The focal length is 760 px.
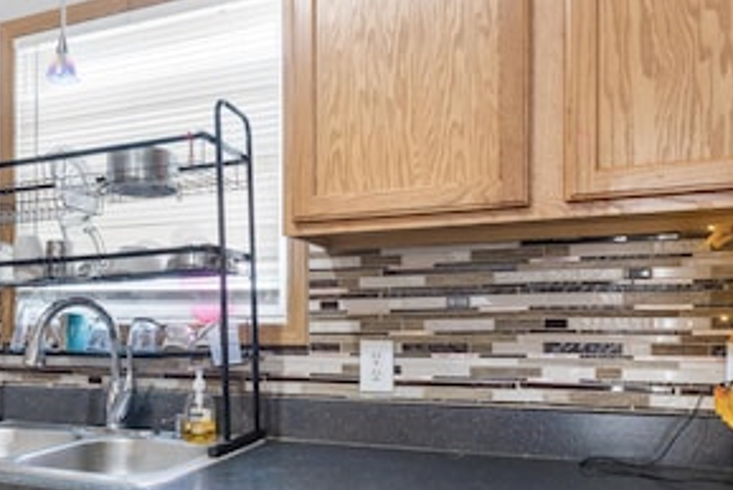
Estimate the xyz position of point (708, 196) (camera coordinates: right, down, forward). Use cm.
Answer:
(52, -7, 134)

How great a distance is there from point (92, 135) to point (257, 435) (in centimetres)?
102

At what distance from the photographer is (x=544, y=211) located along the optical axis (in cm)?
141

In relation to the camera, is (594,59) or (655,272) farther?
(655,272)

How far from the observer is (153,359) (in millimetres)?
1913

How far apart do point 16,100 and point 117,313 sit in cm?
72

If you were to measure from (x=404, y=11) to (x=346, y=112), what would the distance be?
0.67ft

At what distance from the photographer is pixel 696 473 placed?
146 centimetres

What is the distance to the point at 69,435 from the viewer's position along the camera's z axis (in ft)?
5.97

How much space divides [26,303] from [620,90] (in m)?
1.60

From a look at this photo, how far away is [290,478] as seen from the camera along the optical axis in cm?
134

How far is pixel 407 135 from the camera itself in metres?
1.46

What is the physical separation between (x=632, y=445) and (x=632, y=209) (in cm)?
51

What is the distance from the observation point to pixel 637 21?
4.54ft

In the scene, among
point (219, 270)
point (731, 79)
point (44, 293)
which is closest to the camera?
point (731, 79)

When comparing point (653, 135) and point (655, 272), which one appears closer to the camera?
point (653, 135)

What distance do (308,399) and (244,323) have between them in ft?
0.85

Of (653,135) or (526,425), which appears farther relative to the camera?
(526,425)

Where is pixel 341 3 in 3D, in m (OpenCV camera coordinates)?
(-0.06, -0.45, 1.53)

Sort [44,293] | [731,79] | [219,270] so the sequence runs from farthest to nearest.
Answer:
[44,293] > [219,270] > [731,79]

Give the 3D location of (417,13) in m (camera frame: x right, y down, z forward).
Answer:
(0.08, -0.41, 1.48)

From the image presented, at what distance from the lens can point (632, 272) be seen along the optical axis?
166 cm

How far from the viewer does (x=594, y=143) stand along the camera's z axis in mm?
1381
